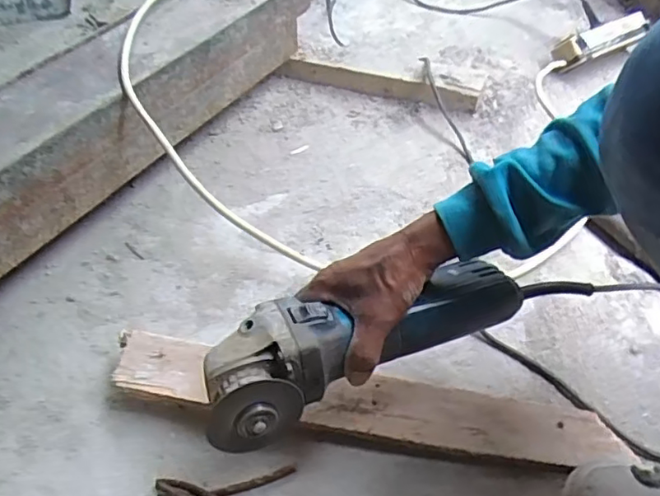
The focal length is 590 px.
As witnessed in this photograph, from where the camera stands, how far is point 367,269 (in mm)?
443

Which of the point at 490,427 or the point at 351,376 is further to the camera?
the point at 490,427

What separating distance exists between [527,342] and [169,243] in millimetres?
414

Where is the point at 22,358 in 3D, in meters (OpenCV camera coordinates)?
(-0.307, 0.111, 0.587)

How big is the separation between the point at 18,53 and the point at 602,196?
96.2cm

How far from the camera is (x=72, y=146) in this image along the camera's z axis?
24.18 inches

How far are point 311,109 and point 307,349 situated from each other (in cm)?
53.3

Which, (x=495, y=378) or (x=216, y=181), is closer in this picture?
(x=495, y=378)

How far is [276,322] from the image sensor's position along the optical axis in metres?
0.436

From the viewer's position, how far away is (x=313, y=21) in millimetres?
1040

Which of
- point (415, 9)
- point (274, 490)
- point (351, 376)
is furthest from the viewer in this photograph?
point (415, 9)

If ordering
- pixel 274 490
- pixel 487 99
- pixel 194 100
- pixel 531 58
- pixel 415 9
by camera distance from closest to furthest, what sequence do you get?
pixel 274 490 < pixel 194 100 < pixel 487 99 < pixel 531 58 < pixel 415 9

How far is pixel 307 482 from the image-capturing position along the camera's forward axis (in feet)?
1.658

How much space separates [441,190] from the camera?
0.749 meters

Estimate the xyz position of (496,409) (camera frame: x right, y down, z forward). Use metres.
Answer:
(0.150, 0.145, 0.530)

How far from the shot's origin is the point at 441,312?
1.565 feet

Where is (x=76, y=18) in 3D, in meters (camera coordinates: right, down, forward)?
(-0.456, -0.411, 1.054)

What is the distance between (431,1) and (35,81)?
0.764 metres

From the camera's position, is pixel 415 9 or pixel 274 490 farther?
pixel 415 9

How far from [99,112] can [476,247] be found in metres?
0.426

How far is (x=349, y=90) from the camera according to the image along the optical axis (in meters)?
0.893

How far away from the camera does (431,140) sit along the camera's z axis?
818 mm

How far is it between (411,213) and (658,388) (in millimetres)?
321
